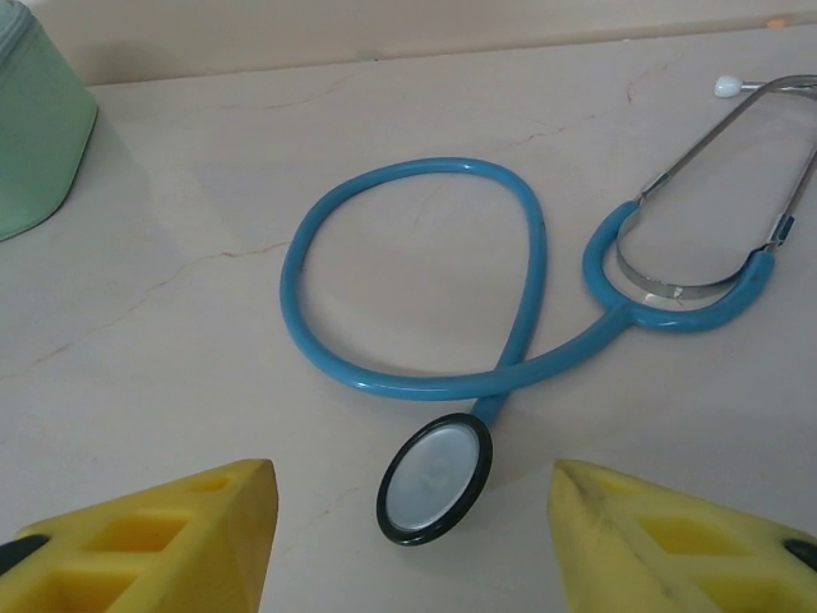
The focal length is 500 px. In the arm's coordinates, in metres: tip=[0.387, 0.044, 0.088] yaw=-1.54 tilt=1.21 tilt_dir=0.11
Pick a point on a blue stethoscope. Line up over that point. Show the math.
Blue stethoscope: pixel (435, 478)
Going straight down, the gripper lands at: (461, 587)
Offset right in the picture ≈ -0.005 m
Offset up in the picture ≈ 0.031 m
Picture right, in the arm's axes = (cos(yaw), sin(yaw)) = (cos(-1.54), sin(-1.54)) = (0.031, -1.000)
Picture up, in the arm's axes = (-sin(yaw), cos(yaw)) = (1.000, 0.031)
Move = offset right · picture right + offset up · picture up = -0.005 · (0.031, -1.000) + 0.031 · (1.000, 0.031) = (0.031, 0.006) m
Target = tip + move = (0.387, 0.044) + (0.031, 0.006) = (0.418, 0.050) m
Distance to move = √(0.031² + 0.006²) = 0.032 m
Lined up already (within 0.02 m)? 0.032 ≥ 0.02, so no
